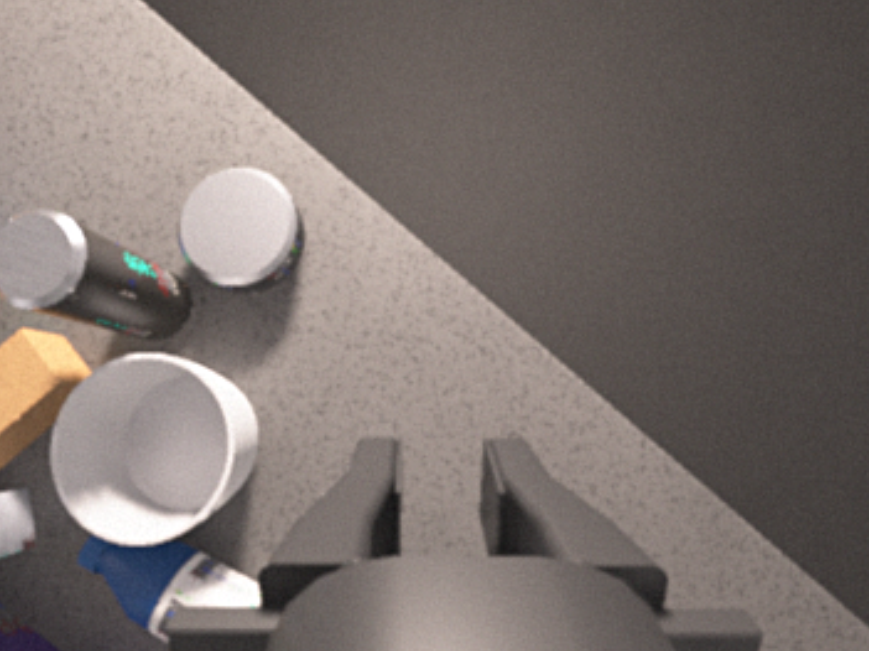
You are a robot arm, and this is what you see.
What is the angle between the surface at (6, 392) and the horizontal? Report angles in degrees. 0
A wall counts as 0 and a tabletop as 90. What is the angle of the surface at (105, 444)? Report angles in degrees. 8
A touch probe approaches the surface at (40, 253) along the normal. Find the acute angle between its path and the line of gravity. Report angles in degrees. 0
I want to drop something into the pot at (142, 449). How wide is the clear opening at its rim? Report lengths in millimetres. 108
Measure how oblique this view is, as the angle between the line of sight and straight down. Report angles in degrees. 9
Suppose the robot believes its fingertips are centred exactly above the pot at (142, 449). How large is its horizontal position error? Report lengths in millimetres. 179
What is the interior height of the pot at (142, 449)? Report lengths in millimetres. 62
